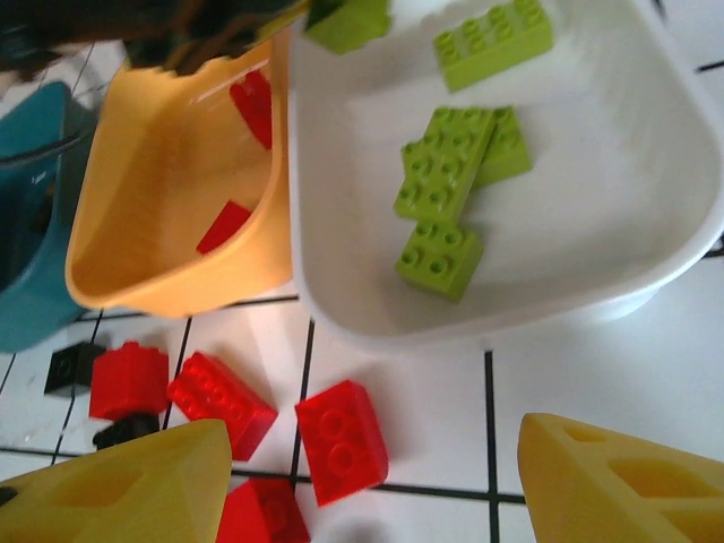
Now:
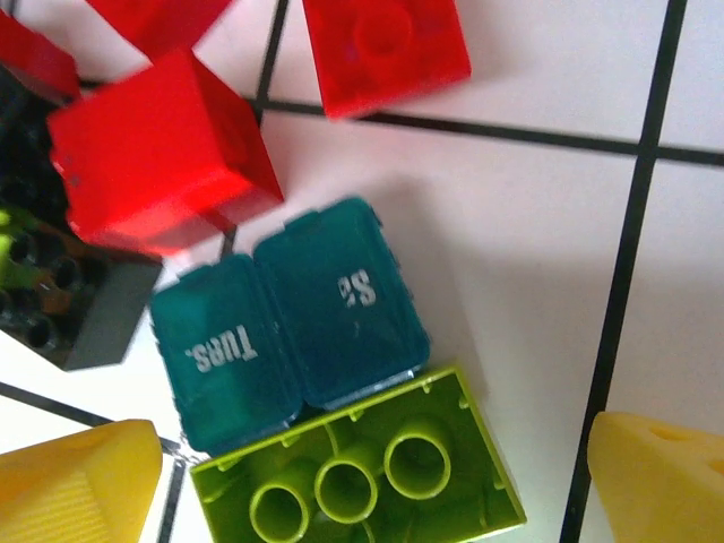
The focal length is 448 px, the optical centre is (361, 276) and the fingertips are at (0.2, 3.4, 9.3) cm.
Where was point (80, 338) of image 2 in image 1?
out of view
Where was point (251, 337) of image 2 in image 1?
out of view
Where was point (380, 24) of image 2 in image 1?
[340, 454]
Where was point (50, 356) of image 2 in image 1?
out of view
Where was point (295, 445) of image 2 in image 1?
out of view
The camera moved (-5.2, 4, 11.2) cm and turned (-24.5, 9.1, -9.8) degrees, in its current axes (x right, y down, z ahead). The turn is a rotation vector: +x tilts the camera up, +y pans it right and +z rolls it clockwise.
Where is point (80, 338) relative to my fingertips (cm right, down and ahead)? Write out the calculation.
In image 1: out of view, so can't triangulate
Depth by eye ~ 11.2 cm
Right of the camera = (x - centre x) * depth / focal length = (80 - 361) * 11.2 / 448 = -7.0 cm
Down from the camera = (y - centre y) * depth / focal length = (338 - 276) * 11.2 / 448 = 1.6 cm
Offset = (right, down, depth) - fingertips = (-7.0, 1.6, 11.2) - (0.2, 3.4, 9.3) = (-7.2, -1.8, 1.9) cm
Would closing now pinch that exact spot? no
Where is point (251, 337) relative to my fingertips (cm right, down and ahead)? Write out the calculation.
In image 1: out of view, so can't triangulate
Depth by eye ~ 9.6 cm
Right of the camera = (x - centre x) * depth / focal length = (251 - 361) * 9.6 / 448 = -2.4 cm
Down from the camera = (y - centre y) * depth / focal length = (337 - 276) * 9.6 / 448 = 1.3 cm
Offset = (right, down, depth) - fingertips = (-2.4, 1.3, 9.6) - (0.2, 3.4, 9.3) = (-2.6, -2.1, 0.3) cm
Would closing now pinch that exact spot? no
